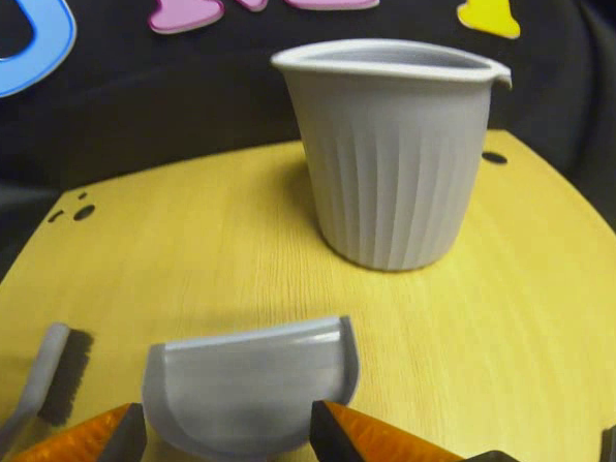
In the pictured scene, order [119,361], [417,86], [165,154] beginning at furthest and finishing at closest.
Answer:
[165,154], [119,361], [417,86]

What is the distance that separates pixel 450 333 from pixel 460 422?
0.338 feet

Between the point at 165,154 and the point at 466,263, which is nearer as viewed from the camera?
the point at 466,263

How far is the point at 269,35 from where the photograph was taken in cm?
41.2

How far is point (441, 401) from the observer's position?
24.4 cm

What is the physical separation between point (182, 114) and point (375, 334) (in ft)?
1.555

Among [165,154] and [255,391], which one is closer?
[255,391]

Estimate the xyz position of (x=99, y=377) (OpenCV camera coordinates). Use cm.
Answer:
(-22.0, 18.2, 27.3)

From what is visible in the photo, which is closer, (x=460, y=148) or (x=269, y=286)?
(x=460, y=148)

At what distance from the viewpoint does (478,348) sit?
28.3cm

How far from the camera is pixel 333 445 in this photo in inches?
4.10

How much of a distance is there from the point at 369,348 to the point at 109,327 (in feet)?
0.998

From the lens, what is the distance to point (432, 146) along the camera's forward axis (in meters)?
0.254

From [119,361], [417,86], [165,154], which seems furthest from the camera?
[165,154]

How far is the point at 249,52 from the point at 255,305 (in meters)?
0.409

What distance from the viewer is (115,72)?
1.229ft

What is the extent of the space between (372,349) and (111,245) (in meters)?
0.417

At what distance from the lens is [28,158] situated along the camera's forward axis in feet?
1.405

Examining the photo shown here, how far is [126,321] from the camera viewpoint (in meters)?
0.337

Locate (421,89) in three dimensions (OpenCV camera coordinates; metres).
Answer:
(0.090, -0.118, 0.214)

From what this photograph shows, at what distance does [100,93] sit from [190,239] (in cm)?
30.1

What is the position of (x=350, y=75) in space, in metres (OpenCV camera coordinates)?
(0.039, -0.131, 0.222)

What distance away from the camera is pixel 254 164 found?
0.592 meters
